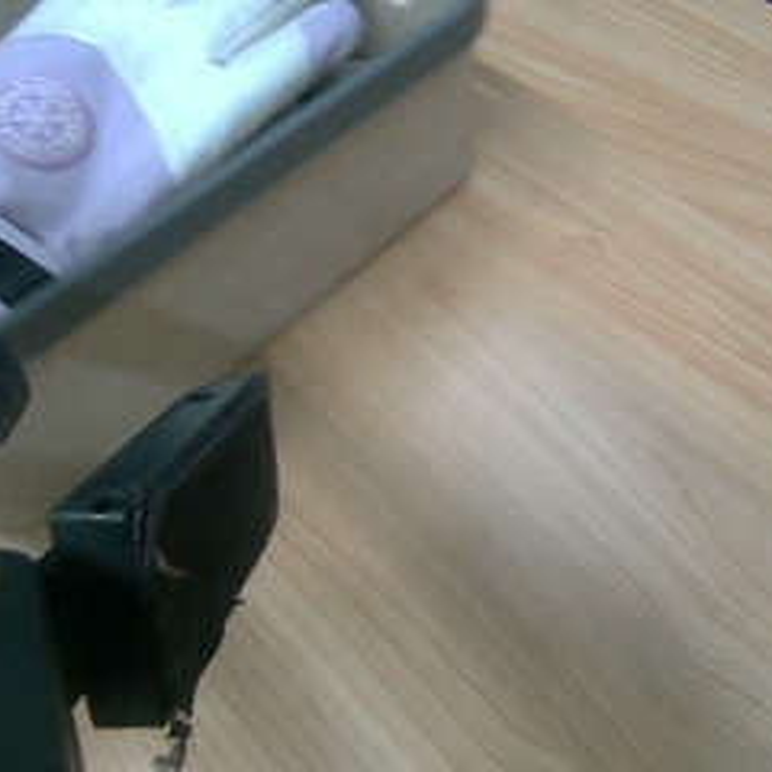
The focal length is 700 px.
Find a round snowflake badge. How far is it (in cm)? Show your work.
Location: (36, 110)
Edge pixels: (40, 78), (40, 165)
Span in the image = 165 − 78 = 87 px
True span ≈ 2.9 cm
Distance = focal length × true span / span in the image = 700 × 2.9 / 87 = 23.3 cm
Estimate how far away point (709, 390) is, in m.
0.253
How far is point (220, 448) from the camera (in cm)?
8.1
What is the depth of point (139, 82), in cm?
23.7
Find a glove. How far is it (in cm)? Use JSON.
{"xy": [127, 88], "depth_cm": 23.6}
